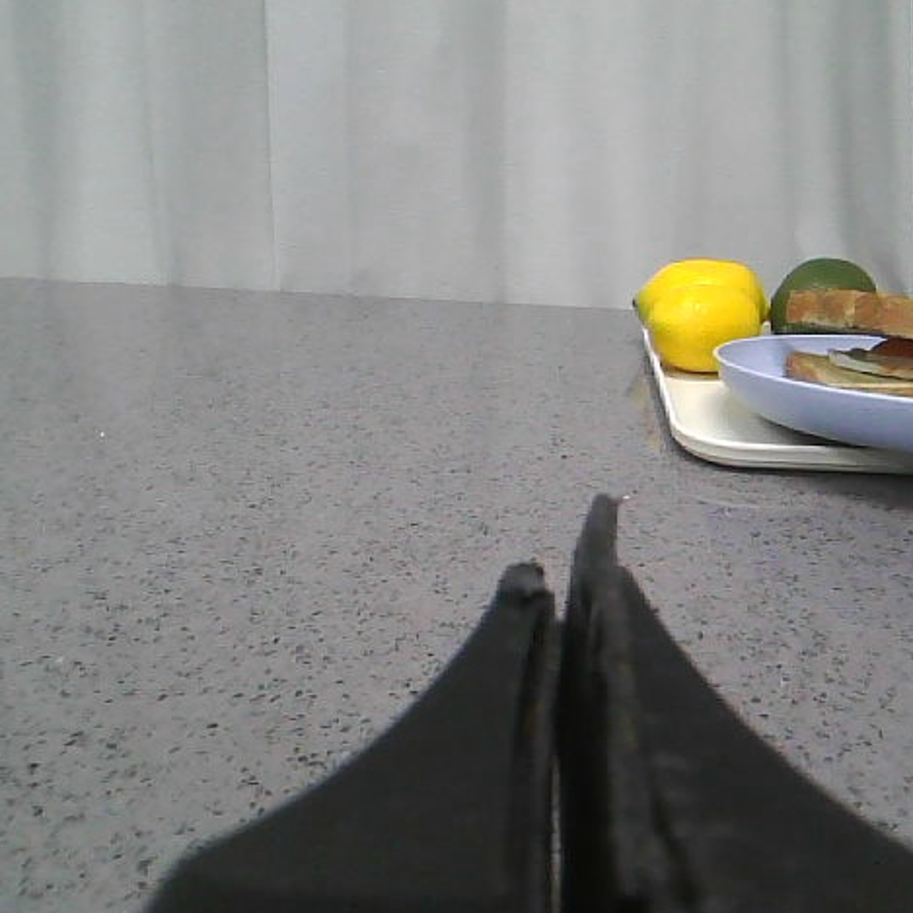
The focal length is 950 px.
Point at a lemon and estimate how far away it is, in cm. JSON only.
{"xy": [695, 318], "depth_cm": 58.1}
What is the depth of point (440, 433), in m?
0.49
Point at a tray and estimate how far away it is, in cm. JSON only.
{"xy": [699, 401], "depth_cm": 55.2}
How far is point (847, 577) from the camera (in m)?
0.36
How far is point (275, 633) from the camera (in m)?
0.31
